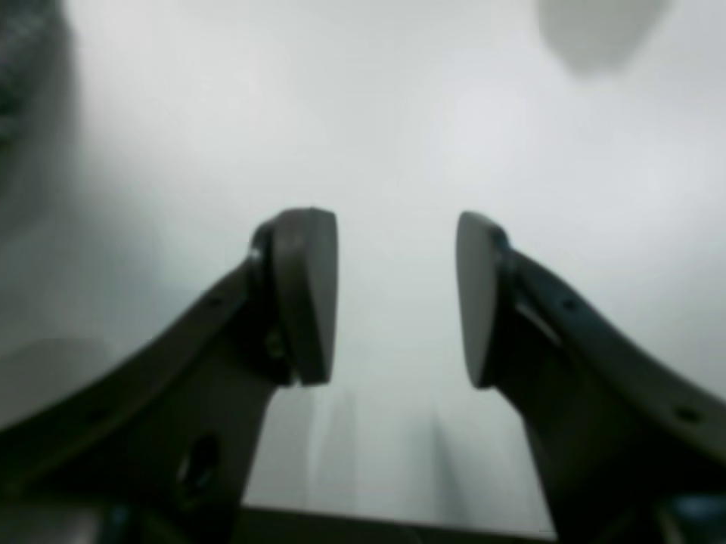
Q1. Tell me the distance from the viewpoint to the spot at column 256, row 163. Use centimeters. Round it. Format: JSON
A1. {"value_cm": 20}

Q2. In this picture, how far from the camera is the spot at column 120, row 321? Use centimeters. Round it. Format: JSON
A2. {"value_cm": 18}

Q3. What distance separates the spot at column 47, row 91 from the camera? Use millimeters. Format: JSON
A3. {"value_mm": 187}

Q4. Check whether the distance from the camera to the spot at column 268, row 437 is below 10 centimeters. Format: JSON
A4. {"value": false}

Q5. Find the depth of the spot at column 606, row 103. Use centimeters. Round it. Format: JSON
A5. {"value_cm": 23}

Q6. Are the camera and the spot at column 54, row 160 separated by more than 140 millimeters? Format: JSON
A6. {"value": true}

